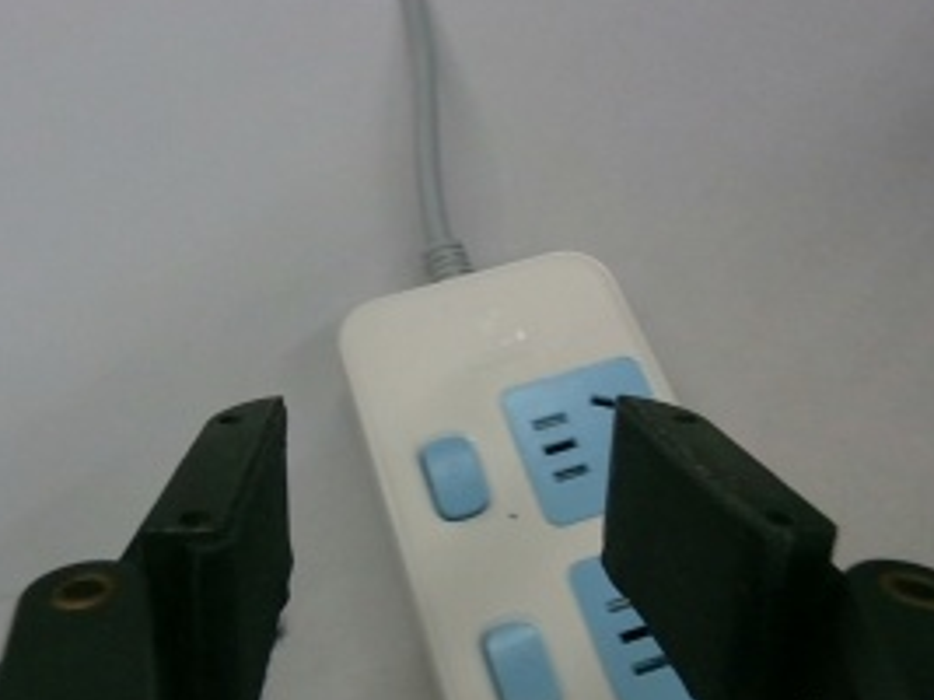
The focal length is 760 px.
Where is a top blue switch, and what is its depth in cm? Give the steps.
Position in the image: (446, 456)
Endpoints: (442, 438), (468, 517)
Size in the image = √((468 - 442)² + (517 - 438)²) = 83 px
Physical size ≈ 1.9 cm
Depth = focal length × physical size / size in the image = 760 × 1.9 / 83 = 17.4 cm
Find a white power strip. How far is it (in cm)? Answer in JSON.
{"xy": [494, 358], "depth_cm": 18.2}
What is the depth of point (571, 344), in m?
0.183
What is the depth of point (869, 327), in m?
0.216
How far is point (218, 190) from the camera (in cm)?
24.1
